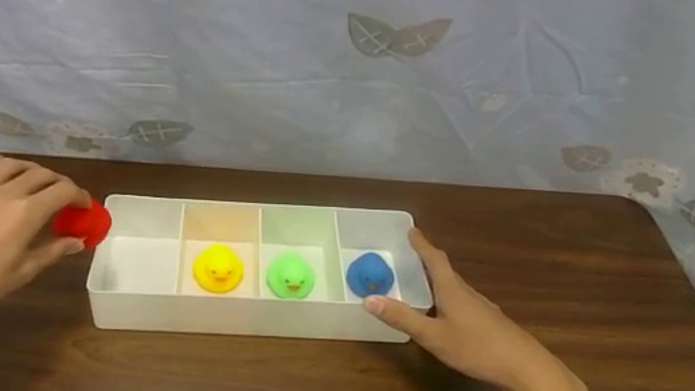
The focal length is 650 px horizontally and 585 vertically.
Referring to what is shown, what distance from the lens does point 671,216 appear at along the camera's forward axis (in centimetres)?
78.4

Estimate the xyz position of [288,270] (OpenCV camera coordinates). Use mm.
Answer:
(-56, 78, 607)

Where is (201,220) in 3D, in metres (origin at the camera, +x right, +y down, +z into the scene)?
(-0.137, 0.027, 0.599)

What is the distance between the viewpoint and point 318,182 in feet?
2.488

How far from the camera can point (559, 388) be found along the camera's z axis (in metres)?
0.475

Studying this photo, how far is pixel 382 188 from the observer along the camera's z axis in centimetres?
76.2

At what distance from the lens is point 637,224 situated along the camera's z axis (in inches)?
31.88

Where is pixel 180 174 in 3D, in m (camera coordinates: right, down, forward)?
(-0.192, -0.027, 0.732)

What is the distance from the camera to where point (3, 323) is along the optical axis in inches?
20.61

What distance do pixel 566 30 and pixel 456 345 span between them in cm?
31.6

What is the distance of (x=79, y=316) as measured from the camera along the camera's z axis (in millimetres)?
551

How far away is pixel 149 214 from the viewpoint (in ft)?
1.946

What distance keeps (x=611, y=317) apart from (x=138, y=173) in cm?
51.5

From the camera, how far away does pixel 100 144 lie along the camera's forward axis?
66.8 cm

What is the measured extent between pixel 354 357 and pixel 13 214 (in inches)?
12.93
